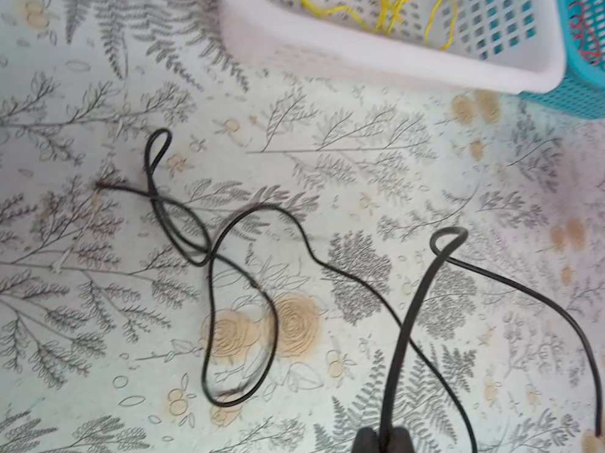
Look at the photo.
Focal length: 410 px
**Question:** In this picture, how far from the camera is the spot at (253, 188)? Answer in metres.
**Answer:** 0.279 metres

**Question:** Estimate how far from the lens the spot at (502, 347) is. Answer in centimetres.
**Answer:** 34.9 centimetres

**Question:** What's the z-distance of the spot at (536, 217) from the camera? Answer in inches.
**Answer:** 15.6 inches

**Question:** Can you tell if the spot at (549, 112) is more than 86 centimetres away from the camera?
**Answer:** no

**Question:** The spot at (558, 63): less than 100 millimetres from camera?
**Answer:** no

